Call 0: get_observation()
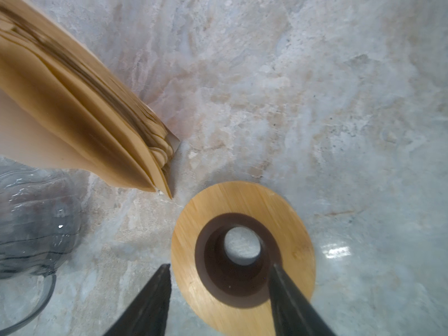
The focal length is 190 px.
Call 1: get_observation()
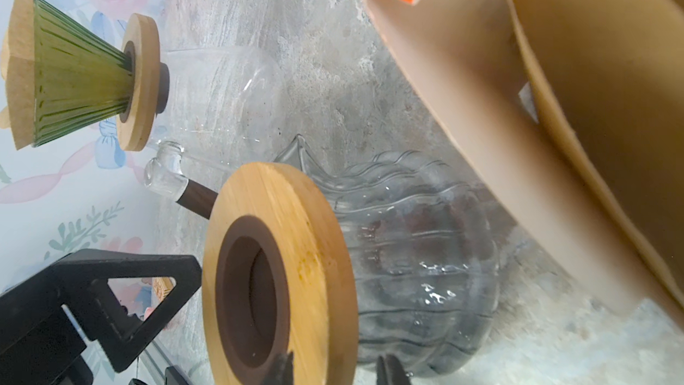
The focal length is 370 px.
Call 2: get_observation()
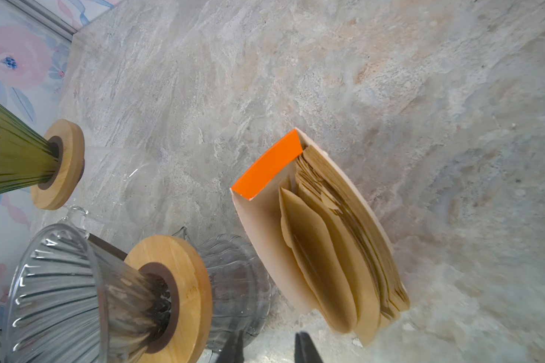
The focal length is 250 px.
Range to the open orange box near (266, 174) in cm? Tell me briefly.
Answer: Looks like 15.9 cm.
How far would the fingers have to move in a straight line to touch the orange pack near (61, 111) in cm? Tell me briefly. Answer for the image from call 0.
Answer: 12.7 cm, roughly.
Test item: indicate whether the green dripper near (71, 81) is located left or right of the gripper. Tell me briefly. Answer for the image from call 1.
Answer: left
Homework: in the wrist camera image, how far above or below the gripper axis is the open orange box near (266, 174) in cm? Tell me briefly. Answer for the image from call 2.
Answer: Shift 3.1 cm up to line up.
